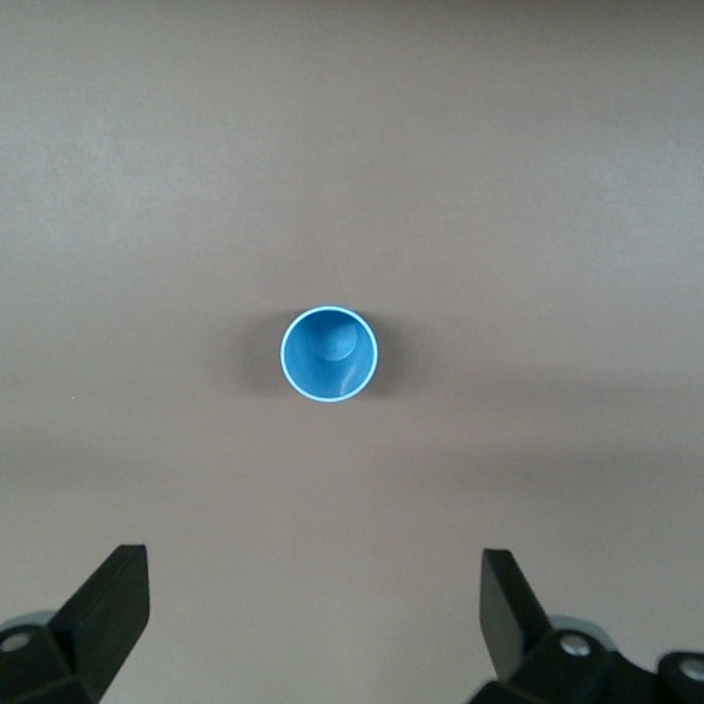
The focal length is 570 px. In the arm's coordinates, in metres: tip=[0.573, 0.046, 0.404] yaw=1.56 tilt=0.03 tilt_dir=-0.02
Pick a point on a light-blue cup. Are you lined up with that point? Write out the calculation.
Light-blue cup: at (329, 345)
Where the gripper would land: (342, 356)
Error right in the image ~ -0.013 m
Error up in the image ~ 0.012 m
Image right, in the arm's axes = (cos(yaw), sin(yaw)) = (cos(1.56), sin(1.56)) = (0.011, 1.000)
Image up, in the arm's axes = (-sin(yaw), cos(yaw)) = (-1.000, 0.011)
Move = error right * image right + error up * image up = -0.013 * (0.011, 1.000) + 0.012 * (-1.000, 0.011) = (-0.012, -0.013) m
Target = tip + move = (0.573, 0.046) + (-0.012, -0.013) = (0.561, 0.033) m
Length of the move = sqrt((-0.012)**2 + (-0.013)**2) = 0.018 m
Lined up (within 0.02 m)? 0.018 < 0.02, so yes
